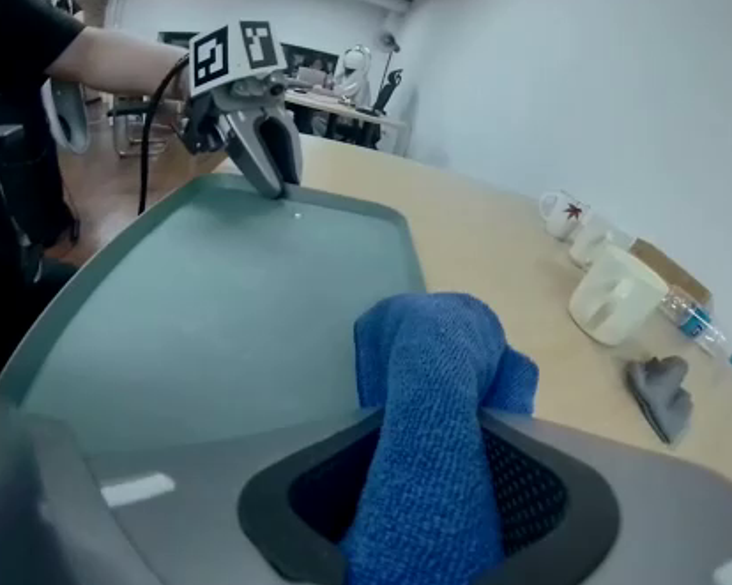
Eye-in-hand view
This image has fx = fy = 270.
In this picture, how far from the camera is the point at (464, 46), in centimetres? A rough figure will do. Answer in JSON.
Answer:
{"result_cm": 147}
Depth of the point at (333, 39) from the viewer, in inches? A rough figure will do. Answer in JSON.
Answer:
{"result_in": 131}
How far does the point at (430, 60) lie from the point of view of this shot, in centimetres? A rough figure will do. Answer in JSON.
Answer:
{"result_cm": 200}
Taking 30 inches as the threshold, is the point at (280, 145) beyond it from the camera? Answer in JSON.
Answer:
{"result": false}
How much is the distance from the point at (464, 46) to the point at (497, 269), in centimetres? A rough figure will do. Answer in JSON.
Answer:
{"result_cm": 224}
